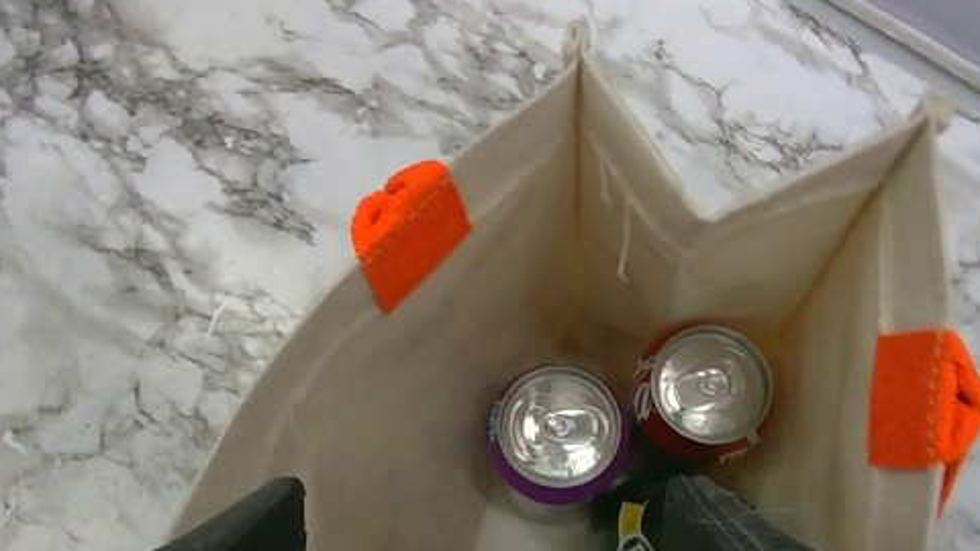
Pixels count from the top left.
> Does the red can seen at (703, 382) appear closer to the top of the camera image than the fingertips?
Yes
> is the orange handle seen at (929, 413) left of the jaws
No
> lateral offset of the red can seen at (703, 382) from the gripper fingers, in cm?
right 8.9
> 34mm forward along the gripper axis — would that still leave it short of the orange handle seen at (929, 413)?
Yes
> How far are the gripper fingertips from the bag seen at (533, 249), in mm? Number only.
188
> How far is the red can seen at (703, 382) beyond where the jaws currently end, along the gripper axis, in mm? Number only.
147
